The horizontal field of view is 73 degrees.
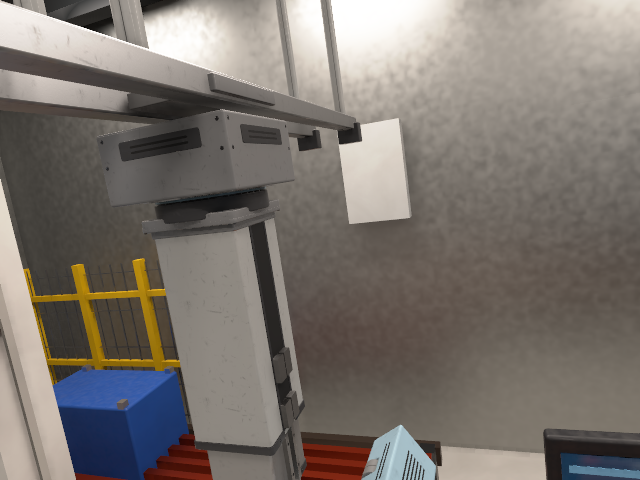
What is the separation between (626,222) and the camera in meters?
2.793

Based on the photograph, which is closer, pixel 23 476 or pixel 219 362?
pixel 219 362

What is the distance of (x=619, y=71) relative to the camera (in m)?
2.654

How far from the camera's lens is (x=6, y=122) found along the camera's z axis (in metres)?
4.312

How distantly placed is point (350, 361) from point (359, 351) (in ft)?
0.415

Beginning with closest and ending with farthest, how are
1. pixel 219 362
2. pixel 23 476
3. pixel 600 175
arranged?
pixel 219 362 < pixel 23 476 < pixel 600 175

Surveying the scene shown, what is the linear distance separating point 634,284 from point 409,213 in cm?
153.6

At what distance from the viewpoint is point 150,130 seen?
2.027ft

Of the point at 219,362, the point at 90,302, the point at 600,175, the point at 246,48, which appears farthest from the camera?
the point at 90,302

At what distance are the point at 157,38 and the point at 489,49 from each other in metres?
2.634

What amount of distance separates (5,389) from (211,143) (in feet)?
5.076

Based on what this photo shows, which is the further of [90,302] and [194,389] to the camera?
[90,302]

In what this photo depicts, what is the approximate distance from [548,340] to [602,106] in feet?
5.284

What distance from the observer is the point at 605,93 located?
2698 millimetres

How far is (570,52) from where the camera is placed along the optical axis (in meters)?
2.716

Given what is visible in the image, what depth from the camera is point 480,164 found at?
9.853ft

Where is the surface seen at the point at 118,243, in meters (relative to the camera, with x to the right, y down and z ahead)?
(-1.944, 0.034, 4.151)

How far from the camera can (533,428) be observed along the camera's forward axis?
3230 mm

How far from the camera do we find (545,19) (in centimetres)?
272.5

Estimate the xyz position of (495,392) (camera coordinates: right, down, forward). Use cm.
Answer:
(133.4, 115.9, 327.0)

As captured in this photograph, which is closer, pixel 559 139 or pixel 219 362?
pixel 219 362

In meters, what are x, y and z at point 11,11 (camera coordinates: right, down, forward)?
(-0.239, -0.177, 0.333)

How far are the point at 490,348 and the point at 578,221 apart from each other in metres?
1.094
